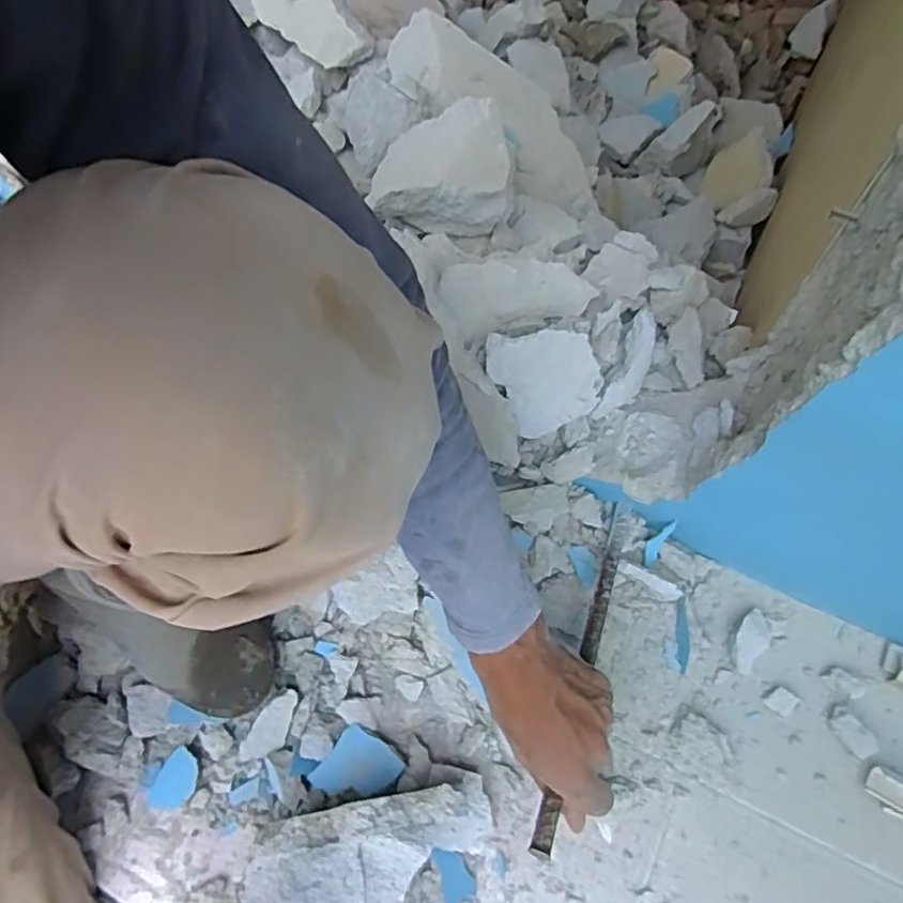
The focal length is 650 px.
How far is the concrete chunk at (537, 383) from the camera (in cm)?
58.2
